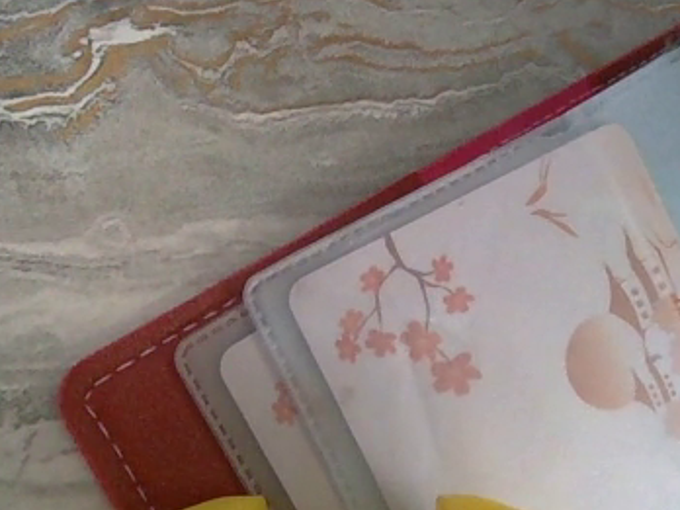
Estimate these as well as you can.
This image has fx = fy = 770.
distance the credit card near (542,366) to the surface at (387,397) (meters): 0.022
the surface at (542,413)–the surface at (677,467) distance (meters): 0.022
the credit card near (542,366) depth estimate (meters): 0.103
